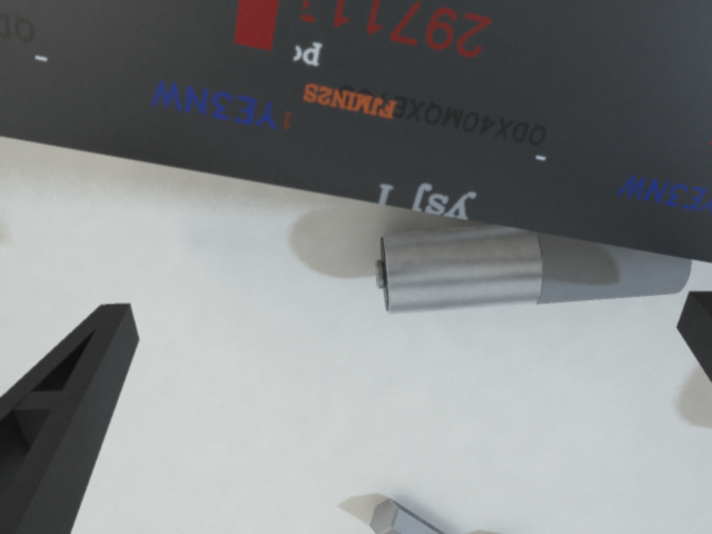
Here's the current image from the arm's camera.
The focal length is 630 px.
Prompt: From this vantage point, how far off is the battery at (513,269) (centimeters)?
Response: 10.2 cm.

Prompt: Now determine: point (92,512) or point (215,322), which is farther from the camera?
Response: Point (92,512).

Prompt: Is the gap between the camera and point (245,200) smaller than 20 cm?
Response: Yes.

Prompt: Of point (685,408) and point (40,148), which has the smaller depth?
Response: Point (40,148).

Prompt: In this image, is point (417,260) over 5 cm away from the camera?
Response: Yes.

